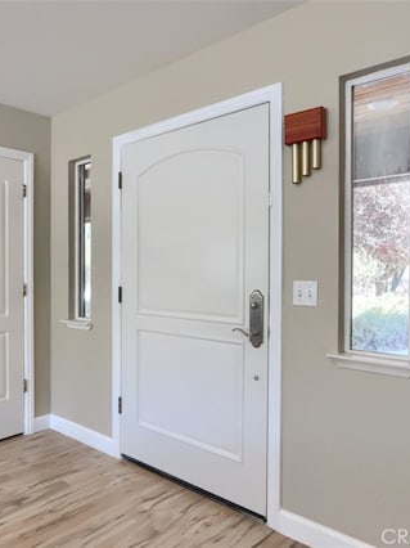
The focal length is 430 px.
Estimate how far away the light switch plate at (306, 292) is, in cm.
195.7
